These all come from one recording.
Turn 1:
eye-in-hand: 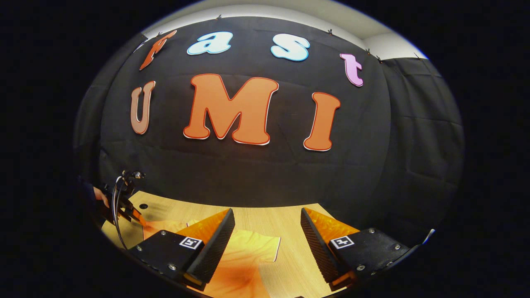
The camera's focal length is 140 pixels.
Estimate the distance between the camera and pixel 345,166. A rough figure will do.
25in
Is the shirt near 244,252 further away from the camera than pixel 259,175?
no
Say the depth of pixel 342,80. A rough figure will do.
20in
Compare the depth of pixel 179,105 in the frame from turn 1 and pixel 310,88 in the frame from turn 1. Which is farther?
pixel 310,88 in the frame from turn 1
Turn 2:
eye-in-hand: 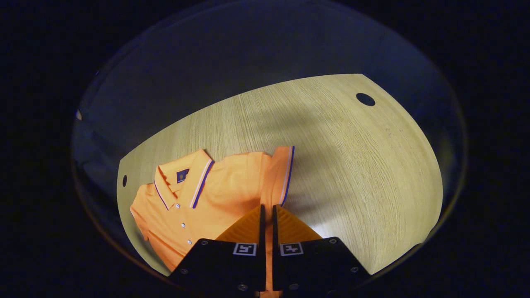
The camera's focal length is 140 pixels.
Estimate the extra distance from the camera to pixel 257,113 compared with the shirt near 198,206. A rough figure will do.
3in
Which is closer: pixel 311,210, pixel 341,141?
pixel 311,210
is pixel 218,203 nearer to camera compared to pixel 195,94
yes
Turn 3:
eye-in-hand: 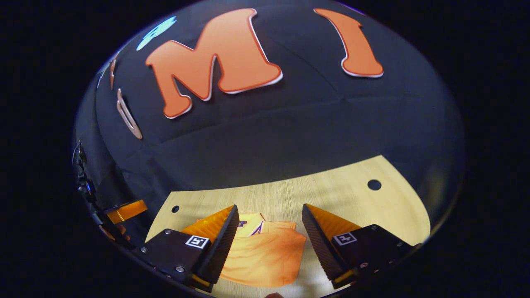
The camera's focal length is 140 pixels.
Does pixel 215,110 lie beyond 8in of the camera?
yes
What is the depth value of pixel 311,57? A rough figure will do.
8in
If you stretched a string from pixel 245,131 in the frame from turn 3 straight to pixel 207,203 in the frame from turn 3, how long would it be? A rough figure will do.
15in
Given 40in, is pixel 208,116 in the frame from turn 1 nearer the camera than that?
yes
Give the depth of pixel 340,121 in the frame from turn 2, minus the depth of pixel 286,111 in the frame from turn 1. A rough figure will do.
-11in
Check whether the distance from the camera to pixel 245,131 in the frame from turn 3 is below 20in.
yes
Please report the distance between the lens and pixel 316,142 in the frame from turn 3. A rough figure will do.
15in
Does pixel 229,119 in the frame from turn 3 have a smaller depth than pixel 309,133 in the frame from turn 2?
no
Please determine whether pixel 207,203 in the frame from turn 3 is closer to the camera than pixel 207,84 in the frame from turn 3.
no
